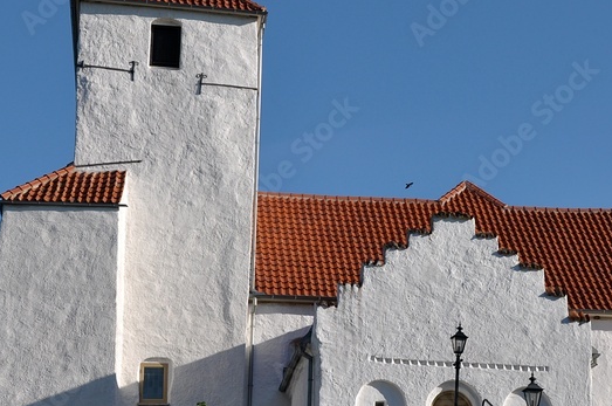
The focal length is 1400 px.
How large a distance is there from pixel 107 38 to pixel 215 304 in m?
6.90

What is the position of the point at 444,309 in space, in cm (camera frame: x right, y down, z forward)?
(297, 229, 3012)

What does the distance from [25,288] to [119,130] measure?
14.4 ft

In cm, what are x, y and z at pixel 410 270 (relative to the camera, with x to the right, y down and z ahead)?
(225, 147, 3027)

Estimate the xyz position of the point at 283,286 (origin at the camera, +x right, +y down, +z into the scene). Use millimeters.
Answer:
(-506, 1909, 32454)

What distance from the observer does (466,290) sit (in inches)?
1192

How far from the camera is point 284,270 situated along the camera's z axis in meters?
32.9

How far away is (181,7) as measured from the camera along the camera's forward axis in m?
33.4

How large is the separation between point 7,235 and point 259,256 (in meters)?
5.81

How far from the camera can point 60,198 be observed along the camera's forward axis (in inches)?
1232

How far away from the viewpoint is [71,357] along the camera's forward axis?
99.5 feet

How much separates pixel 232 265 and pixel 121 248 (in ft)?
8.20

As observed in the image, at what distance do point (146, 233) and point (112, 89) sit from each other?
3568 millimetres

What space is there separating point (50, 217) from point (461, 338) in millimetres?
9509

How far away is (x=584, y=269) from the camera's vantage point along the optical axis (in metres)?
34.2

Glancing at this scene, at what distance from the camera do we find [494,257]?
3055cm

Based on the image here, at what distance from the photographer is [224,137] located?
32.9 m

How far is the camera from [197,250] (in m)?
31.9
